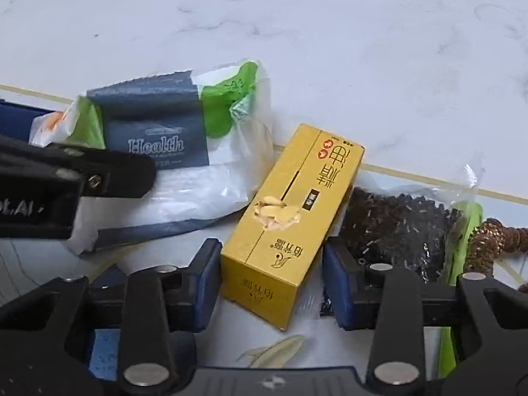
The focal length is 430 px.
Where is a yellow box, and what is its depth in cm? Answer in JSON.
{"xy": [274, 244], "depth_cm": 14.1}
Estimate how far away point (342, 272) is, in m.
0.11
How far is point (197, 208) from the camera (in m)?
0.18
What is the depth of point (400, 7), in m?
0.30
